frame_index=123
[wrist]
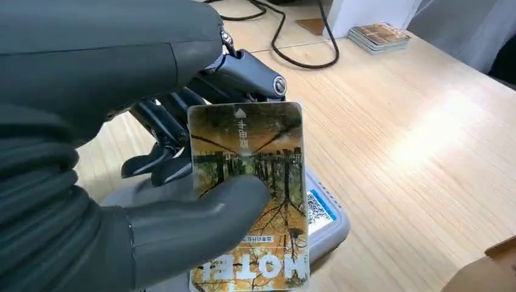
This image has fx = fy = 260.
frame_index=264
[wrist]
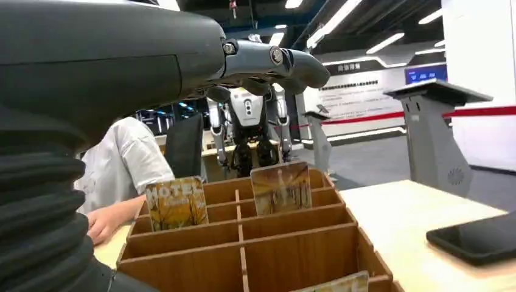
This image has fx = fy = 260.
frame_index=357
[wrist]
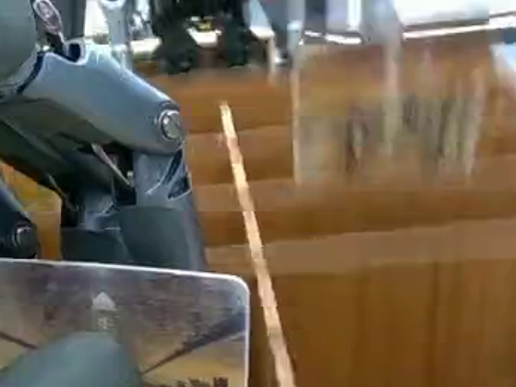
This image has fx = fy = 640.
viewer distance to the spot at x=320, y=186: 19.5 centimetres
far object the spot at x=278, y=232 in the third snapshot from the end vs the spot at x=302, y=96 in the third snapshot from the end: the spot at x=302, y=96 in the third snapshot from the end
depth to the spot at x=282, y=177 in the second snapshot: 22.0 centimetres
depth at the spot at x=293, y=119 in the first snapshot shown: 12.0 centimetres
